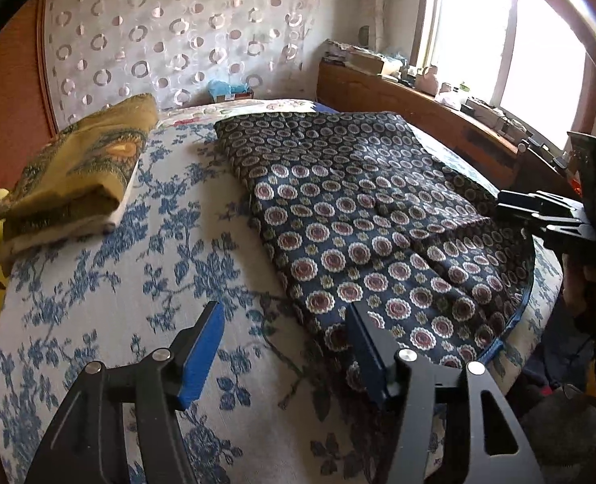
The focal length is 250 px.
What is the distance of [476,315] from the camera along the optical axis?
11.9 centimetres

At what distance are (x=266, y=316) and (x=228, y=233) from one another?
2.75 inches

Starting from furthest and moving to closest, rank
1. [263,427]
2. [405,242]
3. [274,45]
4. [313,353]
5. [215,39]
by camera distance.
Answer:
[274,45] > [215,39] > [405,242] > [313,353] > [263,427]

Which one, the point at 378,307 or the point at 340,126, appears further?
the point at 340,126

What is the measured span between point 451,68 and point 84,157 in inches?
82.43

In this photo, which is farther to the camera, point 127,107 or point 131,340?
point 127,107

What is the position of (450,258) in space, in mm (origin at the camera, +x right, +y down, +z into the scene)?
(112, 11, 158)

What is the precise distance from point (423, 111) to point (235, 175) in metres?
1.49

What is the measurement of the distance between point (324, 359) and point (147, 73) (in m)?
2.04

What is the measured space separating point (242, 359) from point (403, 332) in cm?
8.6

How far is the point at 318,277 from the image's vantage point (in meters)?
0.14

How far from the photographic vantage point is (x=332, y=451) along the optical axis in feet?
0.28

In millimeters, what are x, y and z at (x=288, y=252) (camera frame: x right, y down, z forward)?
(-6, 6, 152)

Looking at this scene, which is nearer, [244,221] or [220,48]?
[244,221]

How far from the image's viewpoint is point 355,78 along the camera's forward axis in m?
1.57

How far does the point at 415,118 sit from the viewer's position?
4.235ft

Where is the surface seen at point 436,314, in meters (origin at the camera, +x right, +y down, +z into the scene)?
(0.082, 0.042, 0.127)

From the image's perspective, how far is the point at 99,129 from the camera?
0.20m

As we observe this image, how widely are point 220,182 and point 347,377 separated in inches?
7.40

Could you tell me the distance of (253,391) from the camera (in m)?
0.10

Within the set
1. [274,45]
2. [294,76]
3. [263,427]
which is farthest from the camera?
[294,76]

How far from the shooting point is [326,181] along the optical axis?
0.20 m

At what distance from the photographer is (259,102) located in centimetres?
128.1
